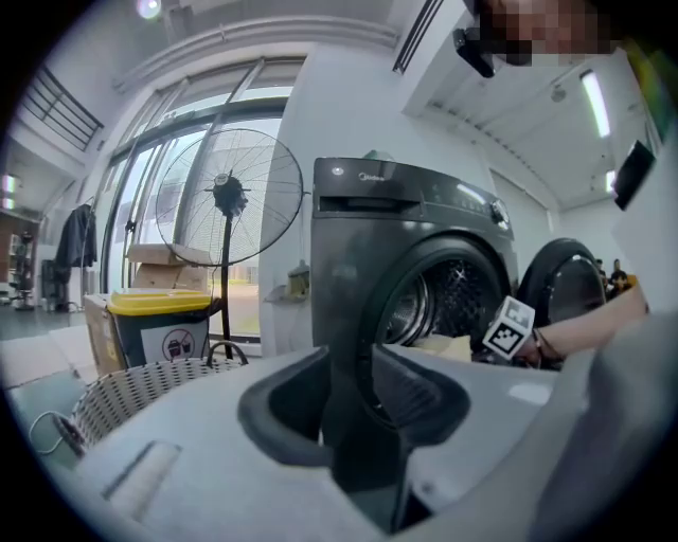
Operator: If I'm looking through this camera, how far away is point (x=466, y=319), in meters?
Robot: 0.534 m
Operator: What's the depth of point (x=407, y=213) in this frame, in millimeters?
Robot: 271 mm
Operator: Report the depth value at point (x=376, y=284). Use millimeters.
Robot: 255 mm
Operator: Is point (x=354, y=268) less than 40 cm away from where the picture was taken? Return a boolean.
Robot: true
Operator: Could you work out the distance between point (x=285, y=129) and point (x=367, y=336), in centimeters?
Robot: 154.6 cm
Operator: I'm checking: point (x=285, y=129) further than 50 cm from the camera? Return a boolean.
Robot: true
